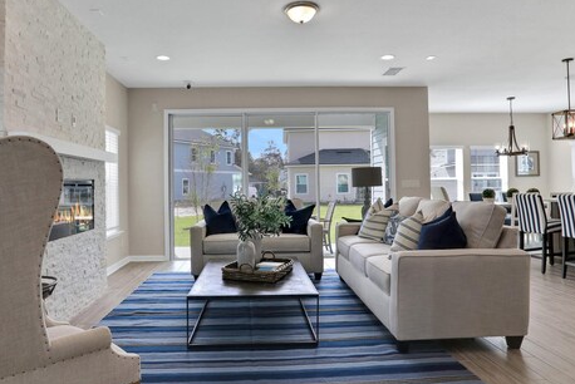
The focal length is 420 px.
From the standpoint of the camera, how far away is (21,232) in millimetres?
1270

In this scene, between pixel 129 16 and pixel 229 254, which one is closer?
pixel 129 16

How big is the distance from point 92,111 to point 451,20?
12.5 ft

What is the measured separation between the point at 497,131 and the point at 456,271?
26.0ft

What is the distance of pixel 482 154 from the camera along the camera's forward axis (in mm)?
9742

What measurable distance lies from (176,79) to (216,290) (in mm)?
4068

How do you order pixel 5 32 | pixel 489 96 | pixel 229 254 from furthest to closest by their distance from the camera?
1. pixel 489 96
2. pixel 229 254
3. pixel 5 32

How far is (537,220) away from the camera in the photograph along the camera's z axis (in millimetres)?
6012

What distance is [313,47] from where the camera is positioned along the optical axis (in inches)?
191

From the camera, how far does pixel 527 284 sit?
2.99 metres

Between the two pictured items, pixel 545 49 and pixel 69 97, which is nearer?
pixel 69 97

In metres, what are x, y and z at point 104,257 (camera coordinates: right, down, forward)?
(-2.04, 0.73, 4.54)

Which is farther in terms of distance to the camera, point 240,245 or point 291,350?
point 240,245

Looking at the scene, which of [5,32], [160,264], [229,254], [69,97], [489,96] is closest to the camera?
[5,32]

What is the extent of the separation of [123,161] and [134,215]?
0.88 metres

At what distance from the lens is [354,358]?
2836mm

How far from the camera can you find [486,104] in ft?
28.6

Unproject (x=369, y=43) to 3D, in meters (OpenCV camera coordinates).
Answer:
(0.93, -1.70, 4.79)

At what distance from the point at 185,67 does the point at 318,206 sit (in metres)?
3.12

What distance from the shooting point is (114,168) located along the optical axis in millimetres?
5960

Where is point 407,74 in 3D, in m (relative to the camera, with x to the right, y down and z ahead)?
(1.76, -1.74, 6.25)

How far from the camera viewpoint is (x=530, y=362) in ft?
9.35

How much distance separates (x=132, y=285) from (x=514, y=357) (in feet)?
12.7
